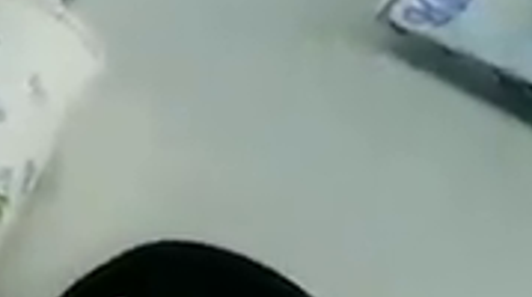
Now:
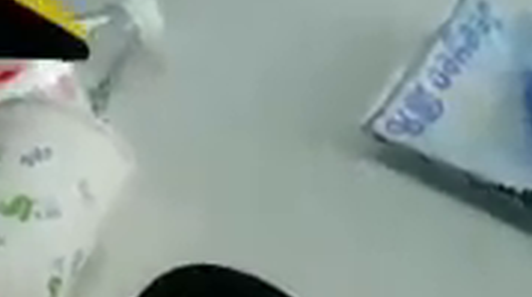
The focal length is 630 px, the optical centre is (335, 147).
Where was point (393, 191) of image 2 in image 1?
[412, 91]
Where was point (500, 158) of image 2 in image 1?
out of view
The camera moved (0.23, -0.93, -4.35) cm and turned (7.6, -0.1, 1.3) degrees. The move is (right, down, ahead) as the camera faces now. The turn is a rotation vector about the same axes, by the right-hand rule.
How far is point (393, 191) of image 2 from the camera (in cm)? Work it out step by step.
Same point in image 1: (412, 91)
Lens distortion: small
Without the rotation = (412, 91) rotated by (-7.6, 0.1, -1.3) degrees = (413, 173)
Parallax in x = 413 − 393 = 20 px
Pixels from centre = 413 − 335 = 78 px
Depth = (focal length × move right − pixels from centre × move ahead) ÷ parallax = (630 × 0.23 − 78 × (-4.35)) ÷ 20 = (144.9 − (-339.3)) ÷ 20 = 484.2 ÷ 20 = 24.2 cm
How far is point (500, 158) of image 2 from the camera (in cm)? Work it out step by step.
Same point in image 1: out of view, so can't triangulate
Estimated depth ≈ 24.2 cm
